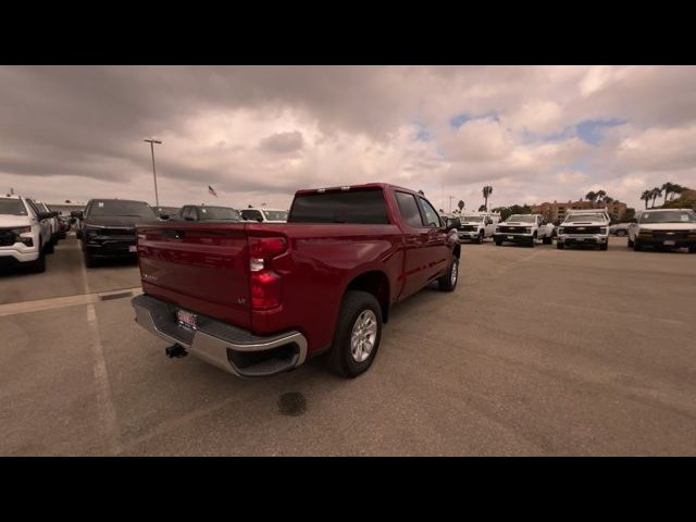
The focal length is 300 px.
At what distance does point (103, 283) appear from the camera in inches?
264

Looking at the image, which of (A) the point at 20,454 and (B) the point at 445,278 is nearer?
(A) the point at 20,454

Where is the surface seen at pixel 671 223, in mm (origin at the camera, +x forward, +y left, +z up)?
(13086, -14103, 1635)

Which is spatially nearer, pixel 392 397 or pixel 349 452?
pixel 349 452

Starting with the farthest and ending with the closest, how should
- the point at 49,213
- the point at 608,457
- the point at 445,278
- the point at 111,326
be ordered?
the point at 49,213
the point at 445,278
the point at 111,326
the point at 608,457

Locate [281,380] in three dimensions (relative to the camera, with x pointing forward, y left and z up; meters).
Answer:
(2.93, 0.65, -1.16)

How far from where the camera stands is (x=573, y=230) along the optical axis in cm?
1535

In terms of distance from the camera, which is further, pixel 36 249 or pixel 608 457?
pixel 36 249

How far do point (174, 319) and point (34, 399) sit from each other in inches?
51.8

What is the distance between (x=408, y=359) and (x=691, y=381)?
8.71ft

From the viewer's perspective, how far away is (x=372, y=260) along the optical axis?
3.03 m

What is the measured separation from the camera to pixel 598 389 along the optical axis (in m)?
2.73

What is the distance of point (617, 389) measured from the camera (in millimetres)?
2730

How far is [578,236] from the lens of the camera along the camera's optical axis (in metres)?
15.2

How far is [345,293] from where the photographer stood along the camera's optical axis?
290 cm

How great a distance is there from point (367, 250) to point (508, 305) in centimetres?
379

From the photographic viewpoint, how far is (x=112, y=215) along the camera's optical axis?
8.37m

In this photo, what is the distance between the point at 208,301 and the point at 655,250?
66.4ft

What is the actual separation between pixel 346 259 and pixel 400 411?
133 cm

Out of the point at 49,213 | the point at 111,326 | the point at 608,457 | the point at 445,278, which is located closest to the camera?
the point at 608,457

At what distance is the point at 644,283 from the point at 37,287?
534 inches

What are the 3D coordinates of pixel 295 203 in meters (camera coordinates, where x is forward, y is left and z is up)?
(4.62, 0.81, 0.88)

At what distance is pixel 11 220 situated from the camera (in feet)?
21.1
